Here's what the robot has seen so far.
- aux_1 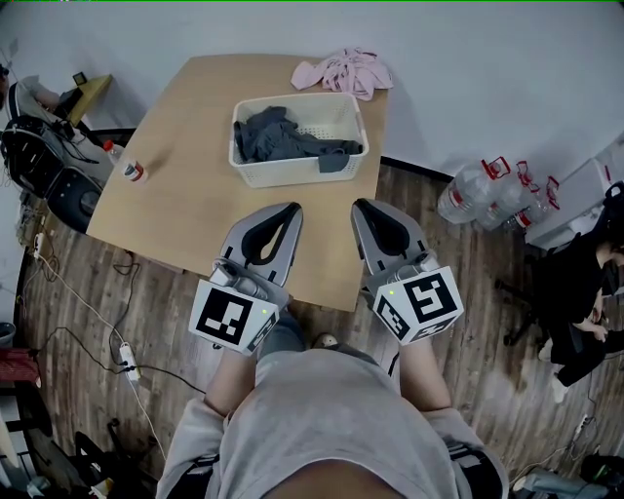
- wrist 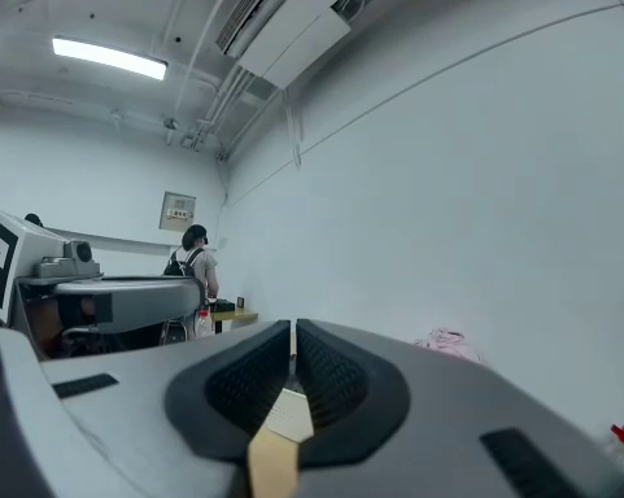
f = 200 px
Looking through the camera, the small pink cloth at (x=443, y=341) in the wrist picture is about 647 mm away.
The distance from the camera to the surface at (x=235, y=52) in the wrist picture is 1124 mm.
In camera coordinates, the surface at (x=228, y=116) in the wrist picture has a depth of 2208 mm.
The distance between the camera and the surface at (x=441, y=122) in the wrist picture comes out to 813 mm.
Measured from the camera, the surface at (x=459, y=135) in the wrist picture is 759 mm away.
